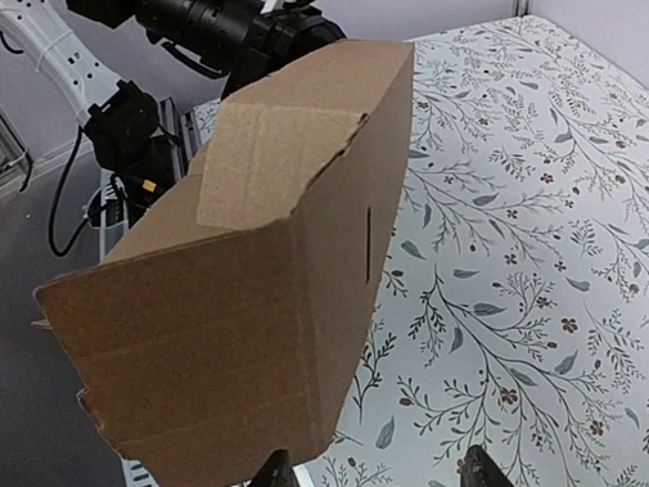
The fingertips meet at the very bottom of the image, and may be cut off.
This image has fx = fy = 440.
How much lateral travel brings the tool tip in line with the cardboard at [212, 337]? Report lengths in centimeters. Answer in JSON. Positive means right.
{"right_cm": -3.2}
